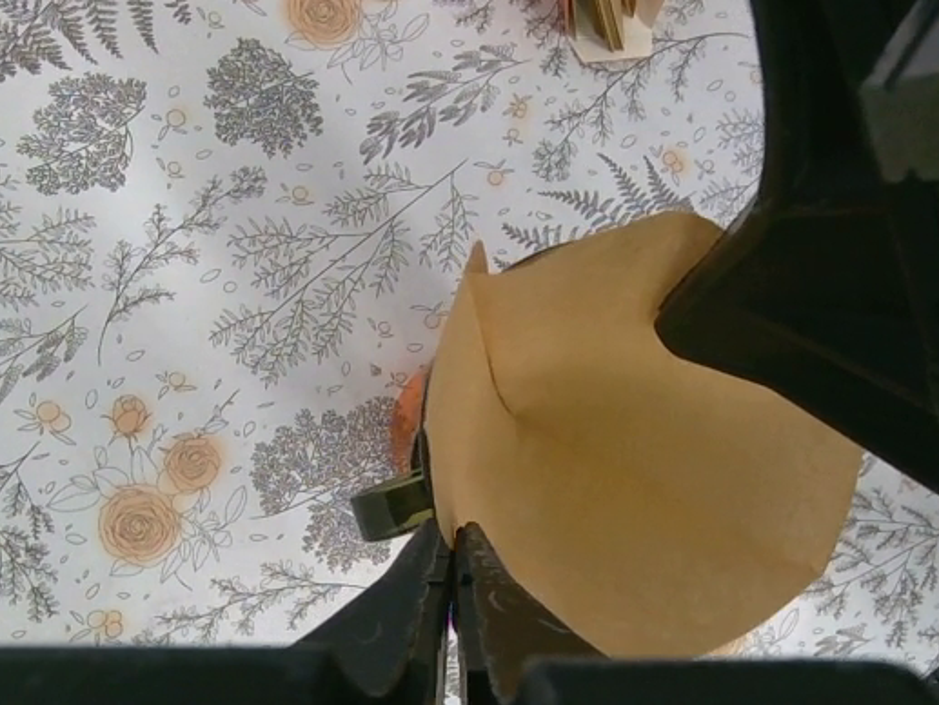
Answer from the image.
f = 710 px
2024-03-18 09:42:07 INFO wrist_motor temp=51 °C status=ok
**Question:** How far past the fingertips, in the pointing direction, is the tan paper cone filter at [640, 455]? Roughly is fine. Answer in a sentence.
**Answer:** Along where the gripper points, the separation between its tips and the tan paper cone filter at [640, 455] is 4 cm.

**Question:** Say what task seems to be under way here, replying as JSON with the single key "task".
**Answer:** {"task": "gripping the edge of a brown paper filter to move it or put it in place"}

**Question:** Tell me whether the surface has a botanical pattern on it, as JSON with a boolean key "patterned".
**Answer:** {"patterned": true}

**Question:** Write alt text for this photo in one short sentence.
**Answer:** A dark gripper holds the edge of a tan paper filter above a white cloth printed with flowers and leaves.

**Question:** How much do the fingers need to go left or right to get in line with the tan paper cone filter at [640, 455]? Roughly is fine. Answer in a sentence.
**Answer:** The lateral move that lines the hand up with the tan paper cone filter at [640, 455] is 5 cm right.

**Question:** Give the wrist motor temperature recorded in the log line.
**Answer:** 51 °C

